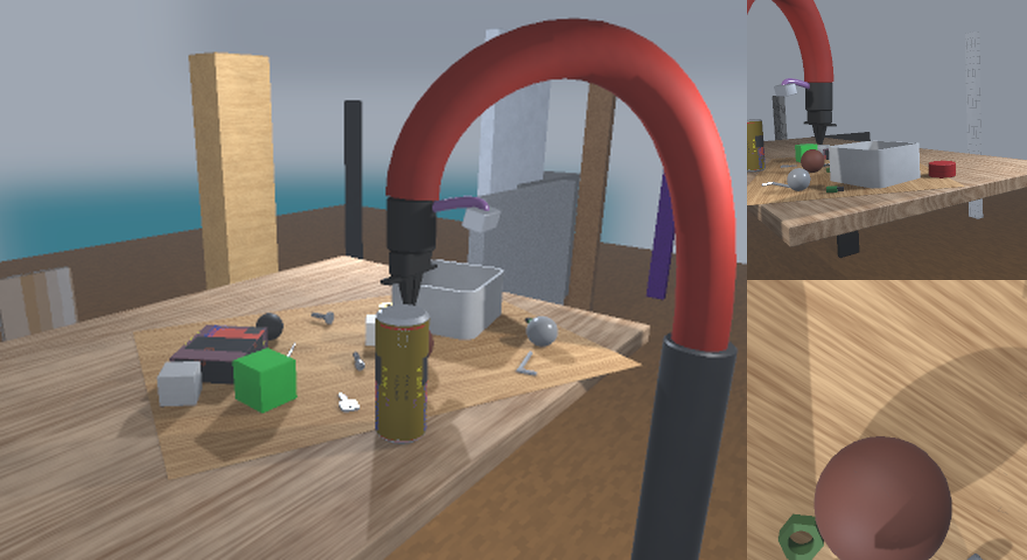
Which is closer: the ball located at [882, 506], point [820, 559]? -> The ball located at [882, 506], I think.
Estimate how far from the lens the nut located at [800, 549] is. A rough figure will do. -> Around 19 centimeters.
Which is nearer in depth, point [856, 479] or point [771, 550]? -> Point [856, 479], I think.
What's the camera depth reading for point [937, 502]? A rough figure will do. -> Close to 15 centimeters.
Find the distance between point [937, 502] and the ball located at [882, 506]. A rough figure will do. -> Approximately 2 centimeters.
